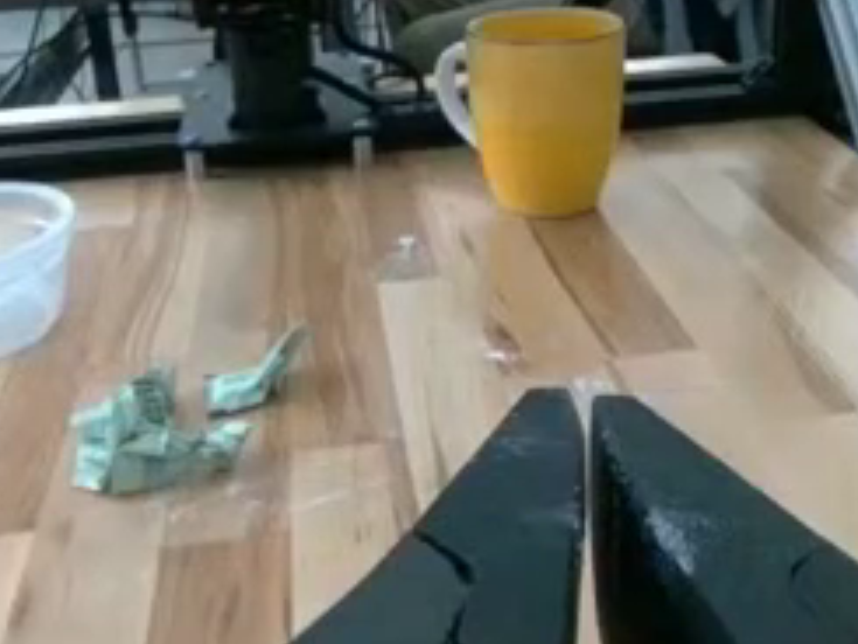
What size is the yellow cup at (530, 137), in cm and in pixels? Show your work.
Physical size ≈ 11.3 cm
Opposite edges: (530, 12), (530, 215)
Size in pixels = 215 - 12 = 203 px
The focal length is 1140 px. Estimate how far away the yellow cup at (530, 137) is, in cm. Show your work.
Depth = focal length × physical size / size in pixels = 1140 × 11.3 / 203 = 63.5 cm
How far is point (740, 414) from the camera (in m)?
0.444
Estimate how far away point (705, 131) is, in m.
0.761
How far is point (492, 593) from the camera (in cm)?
6.7
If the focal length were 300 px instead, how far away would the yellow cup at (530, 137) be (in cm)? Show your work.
Depth = focal length × physical size / size in pixels = 300 × 11.3 / 203 = 16.7 cm
